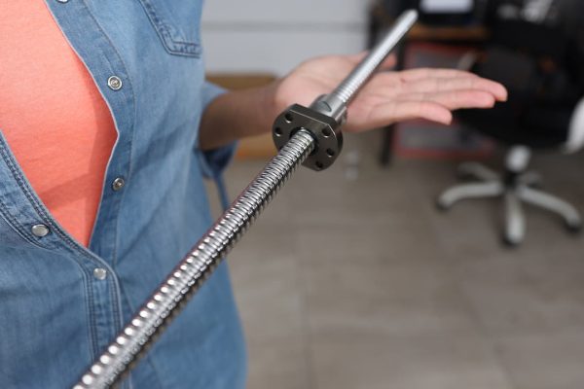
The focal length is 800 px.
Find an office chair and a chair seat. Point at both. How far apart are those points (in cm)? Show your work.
Office chair: pixel (525, 120), depth ≈ 303.4 cm
Chair seat: pixel (522, 124), depth ≈ 306.5 cm
Gap in the image plane ≈ 1.6 cm
Depth gap = 306.5 − 303.4 = 3.1 cm
Total distance = √(gap in the image plane² + depth gap²) = √(1.6² + 3.1²) = 3.5 cm
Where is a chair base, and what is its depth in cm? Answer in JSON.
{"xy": [510, 194], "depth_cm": 344.4}
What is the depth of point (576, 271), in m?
3.210
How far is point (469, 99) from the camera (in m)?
1.634
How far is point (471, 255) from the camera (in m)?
3.288
